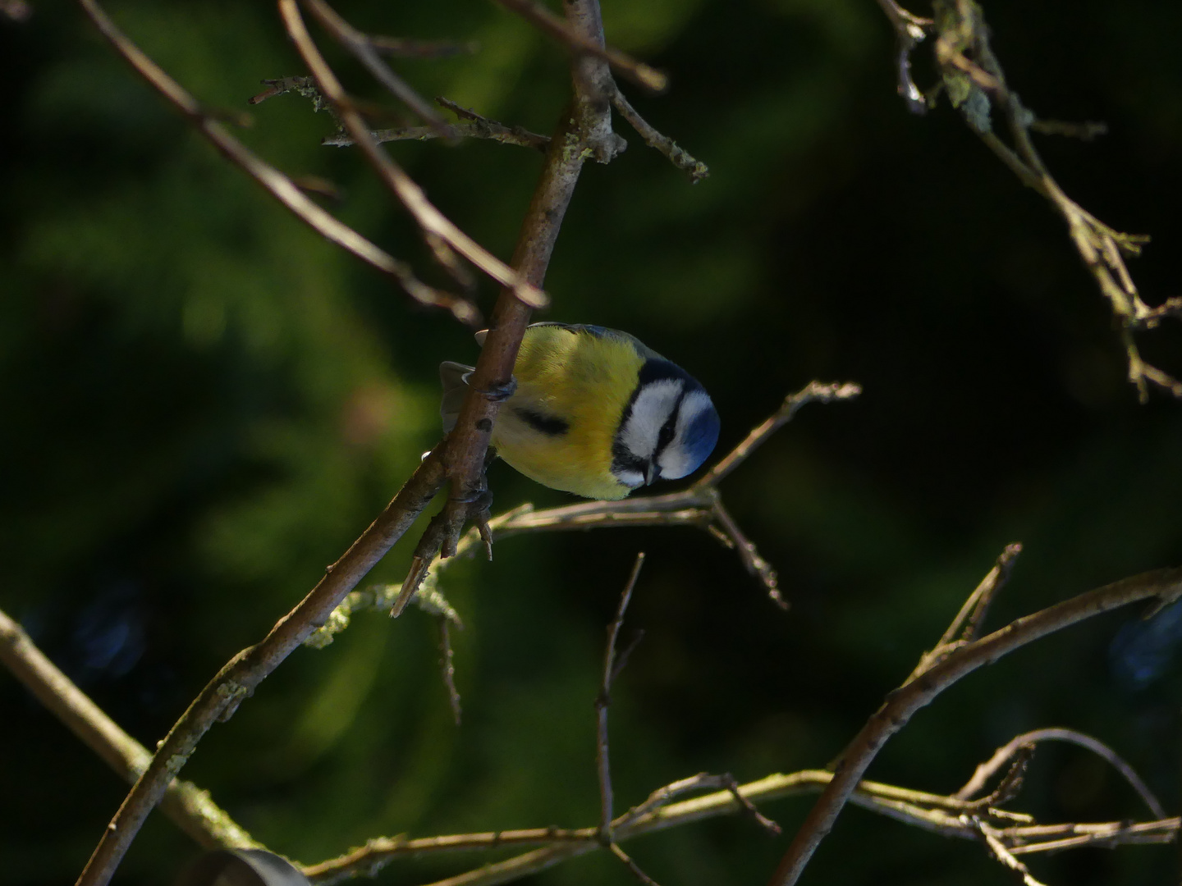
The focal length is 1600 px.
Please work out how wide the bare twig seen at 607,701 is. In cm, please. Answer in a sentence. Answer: The true width of the bare twig seen at 607,701 is 0.4 centimetres.
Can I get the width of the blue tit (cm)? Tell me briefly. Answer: Edge to edge, the blue tit spans 6.0 centimetres.
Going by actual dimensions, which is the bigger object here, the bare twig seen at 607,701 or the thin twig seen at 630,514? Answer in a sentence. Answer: Between the bare twig seen at 607,701 and the thin twig seen at 630,514, the physically larger object is the thin twig.
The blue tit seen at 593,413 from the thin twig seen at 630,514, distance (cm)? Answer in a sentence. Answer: The blue tit seen at 593,413 and the thin twig seen at 630,514 are 7.2 centimetres apart.
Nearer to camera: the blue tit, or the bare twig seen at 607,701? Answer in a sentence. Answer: Of the blue tit and the bare twig seen at 607,701, nearest the camera position is the bare twig.
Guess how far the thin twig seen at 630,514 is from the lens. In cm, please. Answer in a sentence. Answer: Relative to the camera, the thin twig seen at 630,514 sits at a depth of 50.3 centimetres.
